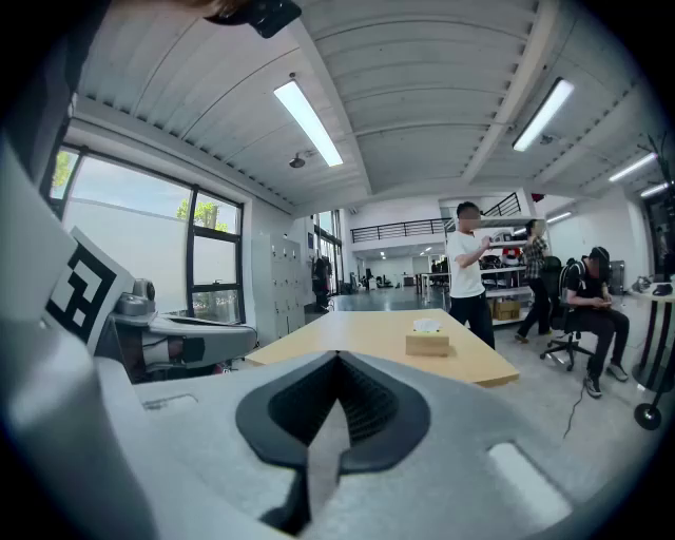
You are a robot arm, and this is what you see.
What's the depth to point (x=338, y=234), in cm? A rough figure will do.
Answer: 523 centimeters from the camera.
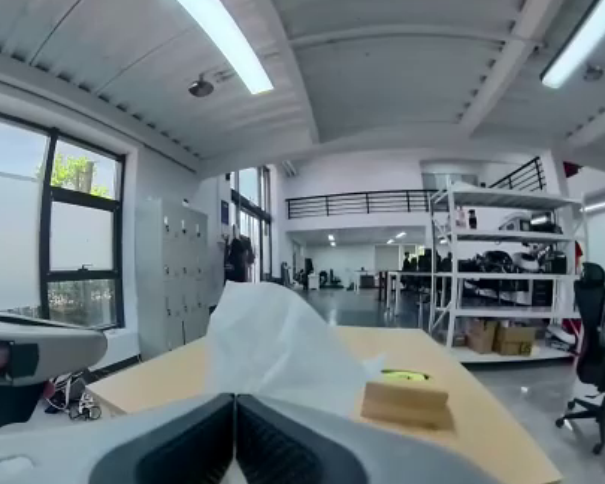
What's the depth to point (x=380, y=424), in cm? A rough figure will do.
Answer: 35 centimeters from the camera.
